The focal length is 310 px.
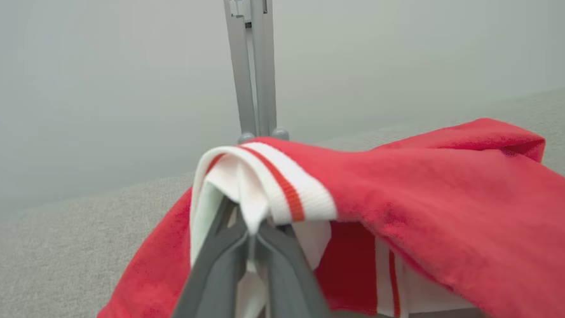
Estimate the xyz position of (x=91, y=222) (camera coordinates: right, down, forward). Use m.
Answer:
(-0.177, 0.059, 0.265)

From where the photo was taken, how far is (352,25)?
60.9 cm

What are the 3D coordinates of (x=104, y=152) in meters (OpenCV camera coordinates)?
(-0.347, -0.014, 0.567)

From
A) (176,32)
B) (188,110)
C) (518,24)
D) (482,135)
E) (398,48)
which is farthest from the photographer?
(518,24)

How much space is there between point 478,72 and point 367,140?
560mm

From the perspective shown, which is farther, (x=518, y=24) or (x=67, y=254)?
(x=518, y=24)

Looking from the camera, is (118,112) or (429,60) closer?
(118,112)

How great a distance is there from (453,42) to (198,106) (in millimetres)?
556

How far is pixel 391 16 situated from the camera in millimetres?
627

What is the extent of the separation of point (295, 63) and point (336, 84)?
107 mm

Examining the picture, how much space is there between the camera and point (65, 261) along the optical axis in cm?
22.4

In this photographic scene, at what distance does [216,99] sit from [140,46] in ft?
0.538

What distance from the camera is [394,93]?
728 mm

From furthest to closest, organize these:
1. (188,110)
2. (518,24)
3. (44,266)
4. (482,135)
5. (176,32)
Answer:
1. (518,24)
2. (188,110)
3. (176,32)
4. (482,135)
5. (44,266)

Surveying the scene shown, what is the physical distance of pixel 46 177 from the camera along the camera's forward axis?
0.548m

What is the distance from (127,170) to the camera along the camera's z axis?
1.977 ft

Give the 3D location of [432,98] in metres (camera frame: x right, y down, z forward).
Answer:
(0.346, -0.141, 0.773)

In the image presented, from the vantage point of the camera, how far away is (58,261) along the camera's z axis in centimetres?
22.4

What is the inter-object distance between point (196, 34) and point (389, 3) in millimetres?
364

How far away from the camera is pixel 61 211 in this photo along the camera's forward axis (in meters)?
0.286

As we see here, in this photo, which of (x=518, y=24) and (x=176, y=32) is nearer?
(x=176, y=32)

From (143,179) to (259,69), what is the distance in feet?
1.082

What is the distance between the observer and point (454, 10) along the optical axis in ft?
2.198
